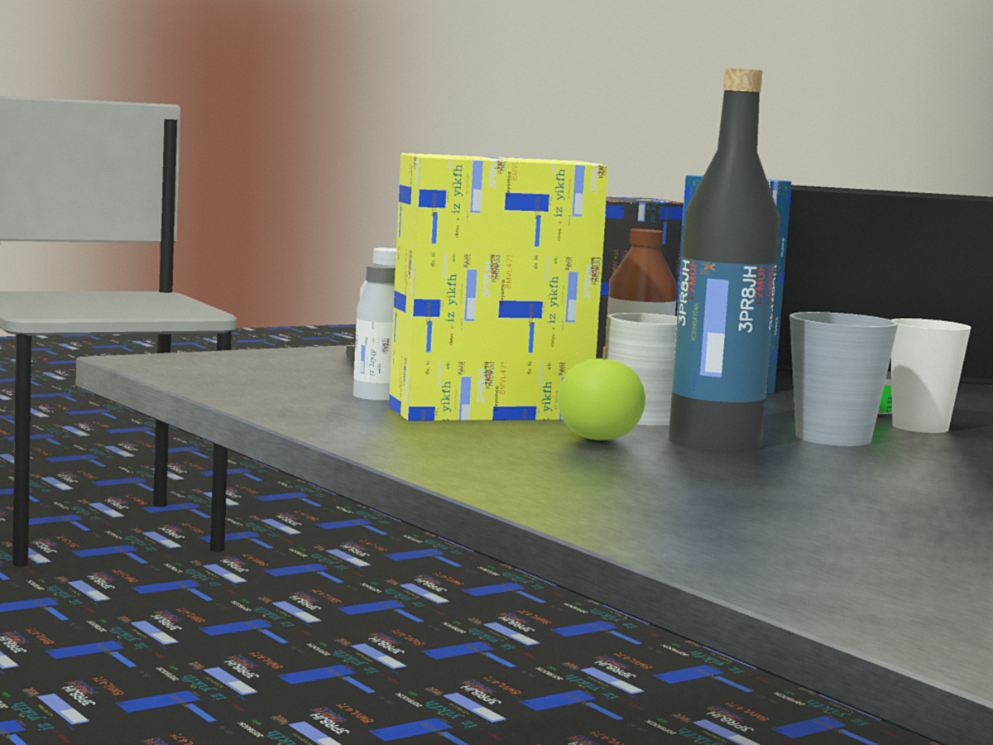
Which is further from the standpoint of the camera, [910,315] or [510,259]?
[910,315]

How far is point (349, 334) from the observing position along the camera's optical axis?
21.399ft

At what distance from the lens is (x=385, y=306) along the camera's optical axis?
1527 mm

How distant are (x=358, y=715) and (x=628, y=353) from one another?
1.227 m

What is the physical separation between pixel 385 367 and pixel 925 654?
73.1 centimetres

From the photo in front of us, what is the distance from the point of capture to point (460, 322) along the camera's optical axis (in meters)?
1.448

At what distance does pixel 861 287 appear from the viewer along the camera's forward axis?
1772mm

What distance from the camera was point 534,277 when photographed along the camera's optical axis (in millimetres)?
1462

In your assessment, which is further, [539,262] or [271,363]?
[271,363]

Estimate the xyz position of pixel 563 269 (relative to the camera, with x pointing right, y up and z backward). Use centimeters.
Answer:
(5.6, 8.7, -146.9)

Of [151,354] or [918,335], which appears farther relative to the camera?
[151,354]

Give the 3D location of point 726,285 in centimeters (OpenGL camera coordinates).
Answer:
(18.0, 6.8, -137.5)

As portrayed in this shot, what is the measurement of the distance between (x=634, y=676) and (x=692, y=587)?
1.847 meters

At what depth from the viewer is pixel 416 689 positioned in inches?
105.52

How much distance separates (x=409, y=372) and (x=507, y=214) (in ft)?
0.505

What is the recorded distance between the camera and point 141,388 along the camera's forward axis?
5.135 feet

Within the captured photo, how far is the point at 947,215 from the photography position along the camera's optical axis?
5.603 feet
